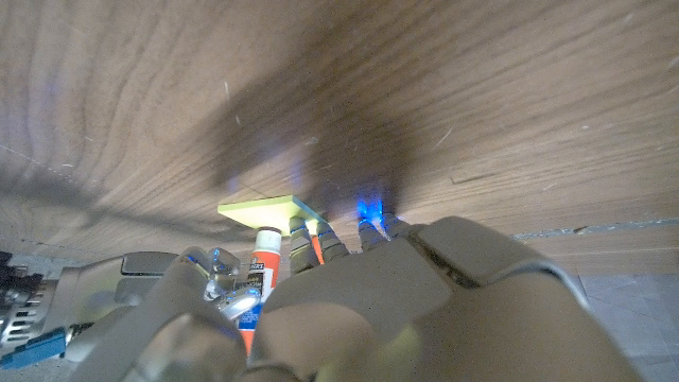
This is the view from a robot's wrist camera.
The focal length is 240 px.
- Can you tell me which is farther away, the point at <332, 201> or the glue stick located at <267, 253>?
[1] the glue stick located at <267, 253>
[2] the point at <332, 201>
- 1
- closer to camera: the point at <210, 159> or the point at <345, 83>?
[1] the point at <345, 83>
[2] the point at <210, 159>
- 1
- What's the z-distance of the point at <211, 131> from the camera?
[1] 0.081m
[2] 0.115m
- 2
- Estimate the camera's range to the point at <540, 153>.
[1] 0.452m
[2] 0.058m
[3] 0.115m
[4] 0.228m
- 3
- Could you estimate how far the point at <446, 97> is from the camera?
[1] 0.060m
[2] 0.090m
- 2
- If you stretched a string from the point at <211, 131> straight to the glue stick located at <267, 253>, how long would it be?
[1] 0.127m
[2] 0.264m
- 1
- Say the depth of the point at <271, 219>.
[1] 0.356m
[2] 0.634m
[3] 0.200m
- 3
